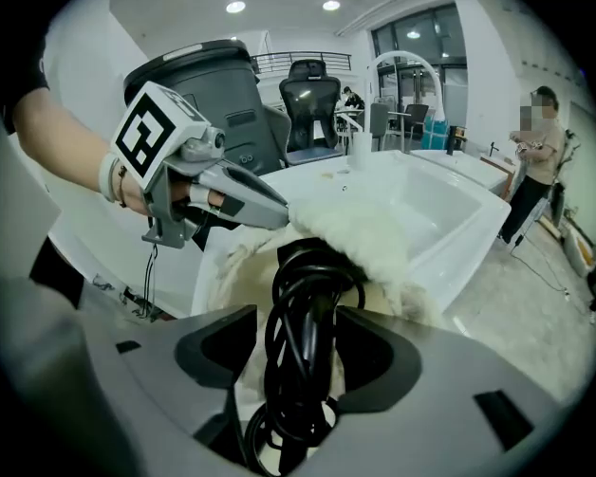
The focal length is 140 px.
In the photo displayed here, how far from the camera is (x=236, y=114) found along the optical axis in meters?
0.414

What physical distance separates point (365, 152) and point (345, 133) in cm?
167.7

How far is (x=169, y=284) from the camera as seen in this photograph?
0.399 m

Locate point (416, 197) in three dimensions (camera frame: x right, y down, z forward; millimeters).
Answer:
(412, -142, 407)

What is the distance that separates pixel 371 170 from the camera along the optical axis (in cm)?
39.7

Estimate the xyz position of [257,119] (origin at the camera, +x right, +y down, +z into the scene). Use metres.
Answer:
(-0.163, -0.483, 0.467)

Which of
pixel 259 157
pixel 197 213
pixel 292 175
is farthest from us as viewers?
pixel 259 157

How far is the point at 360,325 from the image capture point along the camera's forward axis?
0.067 metres

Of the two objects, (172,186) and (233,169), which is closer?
(172,186)

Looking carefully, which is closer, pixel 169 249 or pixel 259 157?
pixel 169 249

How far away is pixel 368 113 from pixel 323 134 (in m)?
0.939

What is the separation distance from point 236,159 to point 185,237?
1.635 ft

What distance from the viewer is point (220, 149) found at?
0.442 ft

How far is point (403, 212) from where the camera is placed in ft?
1.425

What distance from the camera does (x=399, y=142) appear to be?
2.142 m

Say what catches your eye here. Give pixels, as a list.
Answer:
- cream bag [361, 233]

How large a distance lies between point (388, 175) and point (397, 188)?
0.218 ft

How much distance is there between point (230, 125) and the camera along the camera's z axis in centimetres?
42.5
